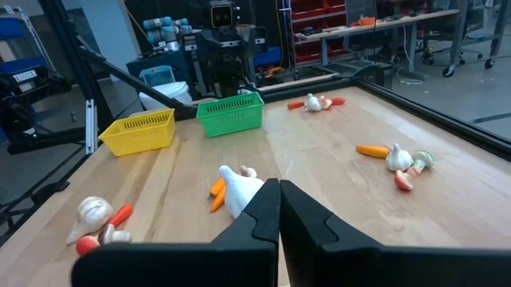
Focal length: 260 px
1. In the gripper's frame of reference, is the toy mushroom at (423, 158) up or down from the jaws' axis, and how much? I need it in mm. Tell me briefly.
Shift 86 mm down.
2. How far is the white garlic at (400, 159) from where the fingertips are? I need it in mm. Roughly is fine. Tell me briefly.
The fingertips are 312 mm from the white garlic at (400, 159).
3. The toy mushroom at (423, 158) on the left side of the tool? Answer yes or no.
no
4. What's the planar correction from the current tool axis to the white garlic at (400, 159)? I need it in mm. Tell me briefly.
The gripper should go 188 mm right and 89 mm down.
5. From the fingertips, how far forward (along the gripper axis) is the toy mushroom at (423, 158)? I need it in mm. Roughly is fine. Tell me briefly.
231 mm more.
